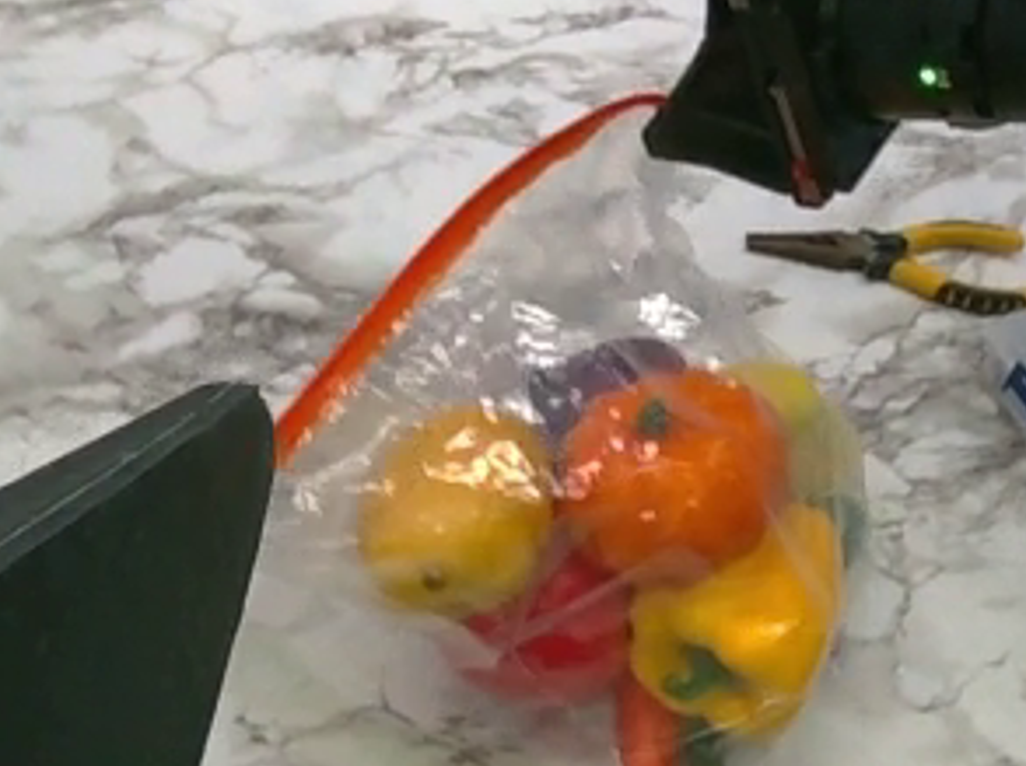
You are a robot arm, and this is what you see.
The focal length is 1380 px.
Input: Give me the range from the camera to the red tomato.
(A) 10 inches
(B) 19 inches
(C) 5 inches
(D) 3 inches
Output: B
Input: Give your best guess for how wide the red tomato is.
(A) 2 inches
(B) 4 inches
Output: A
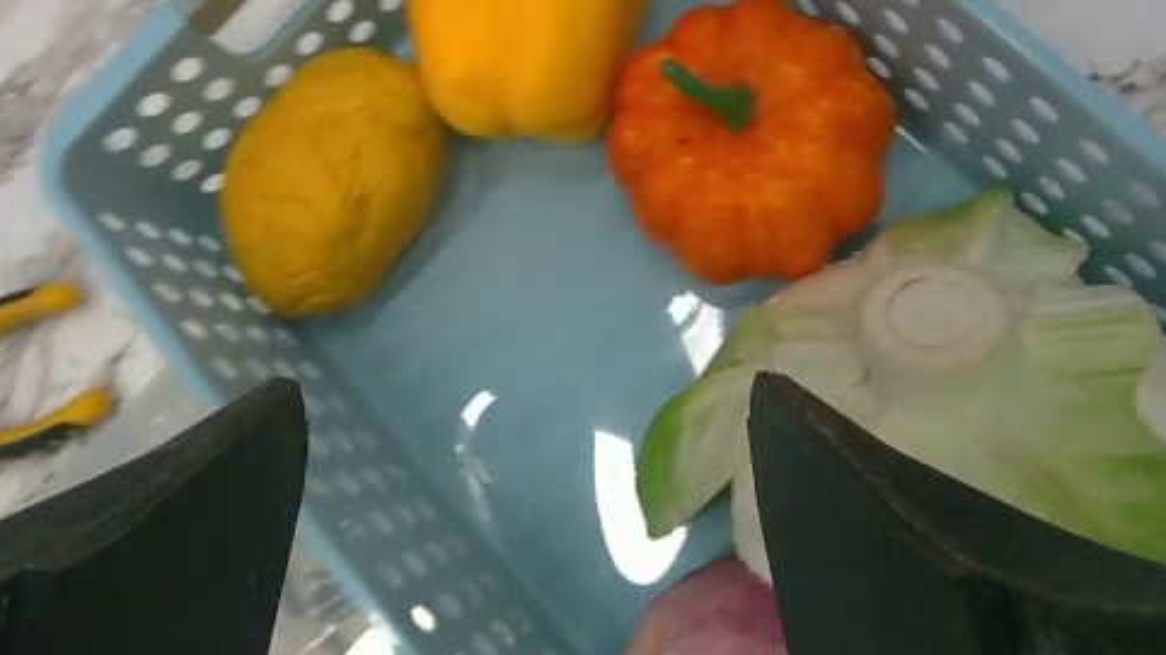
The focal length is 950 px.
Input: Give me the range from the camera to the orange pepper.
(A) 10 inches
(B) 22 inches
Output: A
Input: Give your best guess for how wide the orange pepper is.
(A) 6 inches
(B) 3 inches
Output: B
